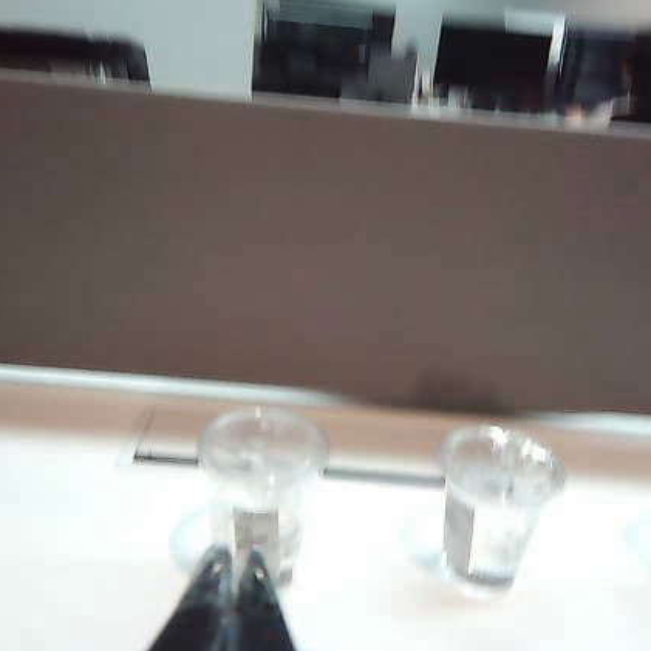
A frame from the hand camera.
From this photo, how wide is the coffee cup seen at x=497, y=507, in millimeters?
74 mm
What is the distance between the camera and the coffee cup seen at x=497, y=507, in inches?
20.2 in
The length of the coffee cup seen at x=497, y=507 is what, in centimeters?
12.4 cm
